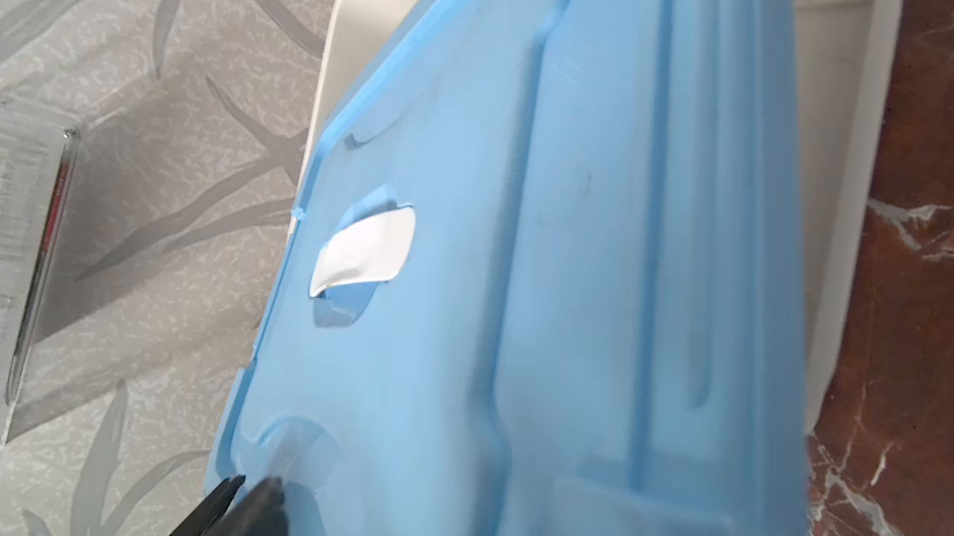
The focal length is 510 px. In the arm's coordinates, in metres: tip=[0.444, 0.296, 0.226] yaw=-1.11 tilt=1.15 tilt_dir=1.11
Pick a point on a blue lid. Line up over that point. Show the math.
Blue lid: pixel (524, 418)
Where the gripper would land: (518, 496)
Error right in the picture ≈ 0.001 m
Error up in the picture ≈ 0.013 m
Picture right, in the arm's axes = (cos(yaw), sin(yaw)) = (cos(-1.11), sin(-1.11)) = (0.445, -0.896)
Picture up, in the arm's axes = (-sin(yaw), cos(yaw)) = (0.896, 0.445)
Move = error right × picture right + error up × picture up = 0.001 × (0.445, -0.896) + 0.013 × (0.896, 0.445) = (0.012, 0.005) m
Goal = tip + move = (0.444, 0.296) + (0.012, 0.005) = (0.456, 0.301) m
Distance to move = √(0.012² + 0.005²) = 0.013 m
Already lined up (within 0.02 m)? 0.013 < 0.02, so yes
